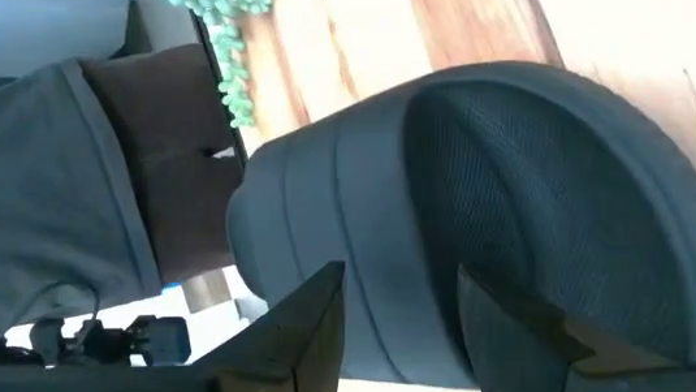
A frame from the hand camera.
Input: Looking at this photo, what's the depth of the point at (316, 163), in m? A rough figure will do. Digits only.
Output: 0.13
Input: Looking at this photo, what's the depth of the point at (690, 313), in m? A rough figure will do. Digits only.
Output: 0.08
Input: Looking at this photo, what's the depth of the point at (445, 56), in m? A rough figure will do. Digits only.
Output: 0.15
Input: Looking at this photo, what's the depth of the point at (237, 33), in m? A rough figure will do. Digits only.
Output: 0.27
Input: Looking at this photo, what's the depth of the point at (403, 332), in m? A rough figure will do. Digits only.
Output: 0.12
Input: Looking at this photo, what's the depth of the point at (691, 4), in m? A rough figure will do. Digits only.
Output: 0.09
